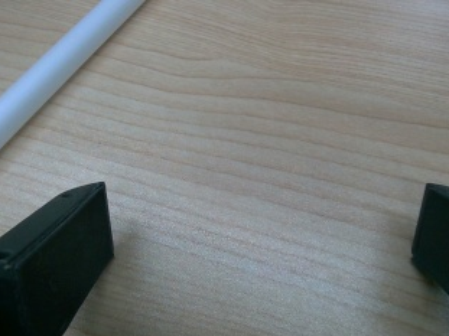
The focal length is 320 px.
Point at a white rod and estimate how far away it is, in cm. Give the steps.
Location: (29, 101)
Edge pixels: (10, 85), (37, 111)
Size in the image = sqrt((37 - 10)**2 + (111 - 85)**2) = 37 px
Actual size ~ 1.4 cm
Distance = focal length * actual size / size in the image = 320 * 1.4 / 37 = 12.1 cm
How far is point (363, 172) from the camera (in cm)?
11.3
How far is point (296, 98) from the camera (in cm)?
12.7
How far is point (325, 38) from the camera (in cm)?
14.2
